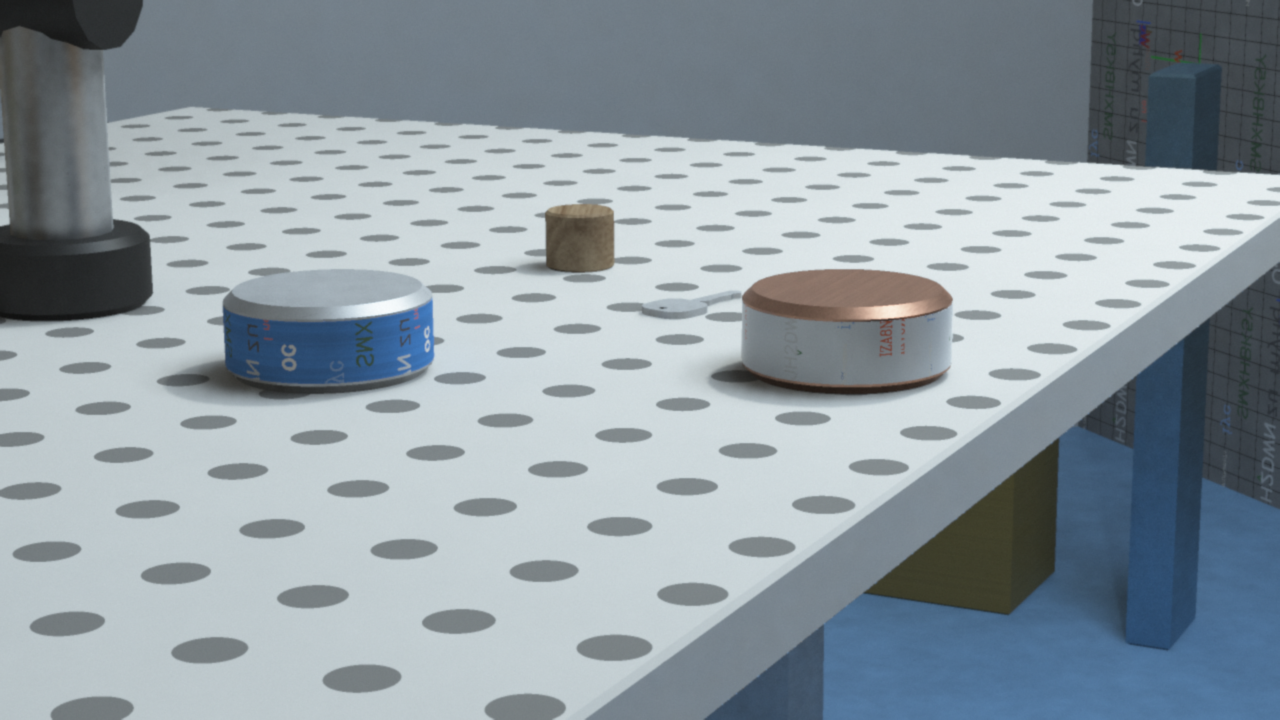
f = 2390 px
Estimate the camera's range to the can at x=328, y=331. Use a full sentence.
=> The image puts the can at x=328, y=331 at a depth of 93.7 centimetres.
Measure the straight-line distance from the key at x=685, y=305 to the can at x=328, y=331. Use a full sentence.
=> Measured in 3D, the distance from the key at x=685, y=305 to the can at x=328, y=331 is 20.7 centimetres.
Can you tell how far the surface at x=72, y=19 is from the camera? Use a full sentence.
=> The surface at x=72, y=19 lies at roughly 104.9 centimetres from the camera.
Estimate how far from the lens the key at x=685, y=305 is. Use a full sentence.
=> The key at x=685, y=305 appears at a camera distance of 108.6 centimetres.
